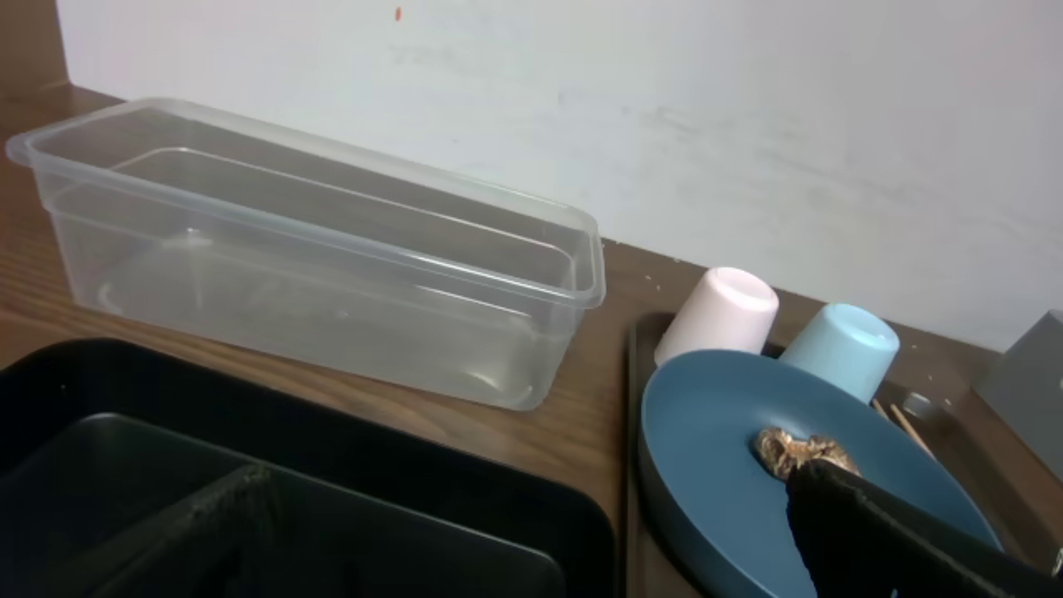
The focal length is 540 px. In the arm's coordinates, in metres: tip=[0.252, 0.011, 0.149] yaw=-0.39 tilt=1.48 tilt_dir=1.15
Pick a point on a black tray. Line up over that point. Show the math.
Black tray: at (130, 424)
Spot straight below the gripper: below the picture
Error right in the picture ~ -0.159 m
Error up in the picture ~ 0.128 m
Picture right, in the arm's axes = (cos(yaw), sin(yaw)) = (cos(-0.39), sin(-0.39)) = (0.925, -0.380)
Picture up, in the arm's axes = (-sin(yaw), cos(yaw)) = (0.380, 0.925)
Move = error right * picture right + error up * picture up = -0.159 * (0.925, -0.380) + 0.128 * (0.380, 0.925) = (-0.098, 0.179) m
Target = tip + move = (0.252, 0.011) + (-0.098, 0.179) = (0.154, 0.190) m
Distance to move = sqrt((-0.098)**2 + 0.179**2) = 0.204 m
Lined up before the move (within 0.02 m)? 0.204 >= 0.02, so no
